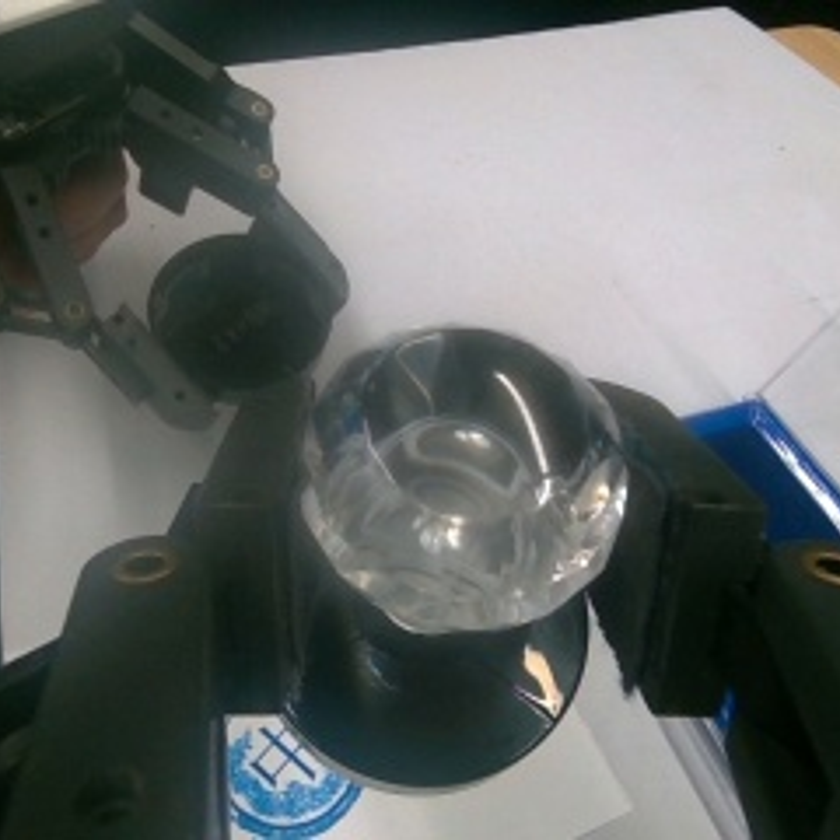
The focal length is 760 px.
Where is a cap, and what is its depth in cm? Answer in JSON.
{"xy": [243, 316], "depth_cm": 22.2}
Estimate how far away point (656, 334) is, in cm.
32.1
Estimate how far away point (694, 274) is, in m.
0.347
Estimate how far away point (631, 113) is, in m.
0.437
